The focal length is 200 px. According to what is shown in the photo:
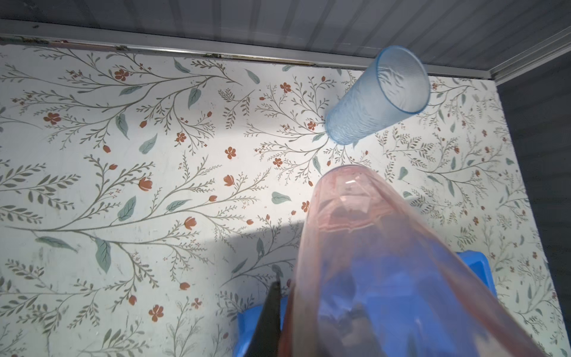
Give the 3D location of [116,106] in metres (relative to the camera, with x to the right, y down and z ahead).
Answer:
(-0.226, -0.090, 0.267)

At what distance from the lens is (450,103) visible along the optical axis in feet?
1.550

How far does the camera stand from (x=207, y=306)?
0.263 meters

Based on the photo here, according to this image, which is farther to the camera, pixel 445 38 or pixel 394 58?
pixel 445 38

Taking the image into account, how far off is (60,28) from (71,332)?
35.8 centimetres

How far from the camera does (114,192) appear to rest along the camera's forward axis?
0.826ft

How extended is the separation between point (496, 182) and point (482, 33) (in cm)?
31.3

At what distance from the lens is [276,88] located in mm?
342

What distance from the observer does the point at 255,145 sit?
316 millimetres

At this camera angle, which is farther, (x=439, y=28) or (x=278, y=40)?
(x=439, y=28)

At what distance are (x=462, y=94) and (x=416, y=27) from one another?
22.2 centimetres

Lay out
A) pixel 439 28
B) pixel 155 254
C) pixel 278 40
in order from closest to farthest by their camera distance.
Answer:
pixel 155 254
pixel 278 40
pixel 439 28

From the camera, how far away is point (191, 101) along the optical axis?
0.974 feet

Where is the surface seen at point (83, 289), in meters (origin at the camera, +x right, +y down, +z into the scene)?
(-0.232, 0.118, 0.229)

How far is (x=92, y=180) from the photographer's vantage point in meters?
0.247

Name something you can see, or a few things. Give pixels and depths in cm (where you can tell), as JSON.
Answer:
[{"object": "pink tumbler", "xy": [386, 262]}, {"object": "blue tumbler", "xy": [377, 99], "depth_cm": 23.5}]

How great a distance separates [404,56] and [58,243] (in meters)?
0.463

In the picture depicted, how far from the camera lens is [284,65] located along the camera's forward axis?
354 millimetres
